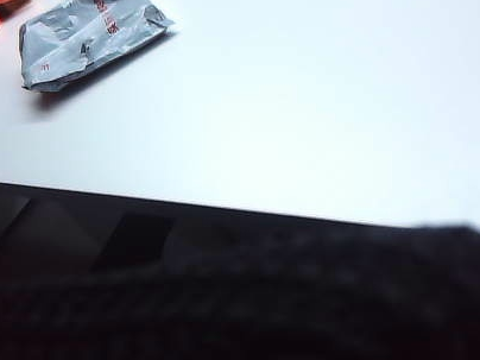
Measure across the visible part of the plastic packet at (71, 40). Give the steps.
Actual size: about 21.9 cm
Edges: (21, 67), (148, 1)
Size in pixels = sqrt((148 - 21)^2 + (67 - 1)^2) = 143 px
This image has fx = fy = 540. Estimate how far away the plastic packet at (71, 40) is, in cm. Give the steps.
Depth = focal length * actual size / size in pixels = 540 * 21.9 / 143 = 82.7 cm
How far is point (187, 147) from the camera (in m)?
0.537
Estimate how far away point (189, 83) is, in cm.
64.2
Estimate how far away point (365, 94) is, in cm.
47.0
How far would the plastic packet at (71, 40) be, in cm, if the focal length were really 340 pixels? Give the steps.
Depth = focal length * actual size / size in pixels = 340 * 21.9 / 143 = 52.1 cm
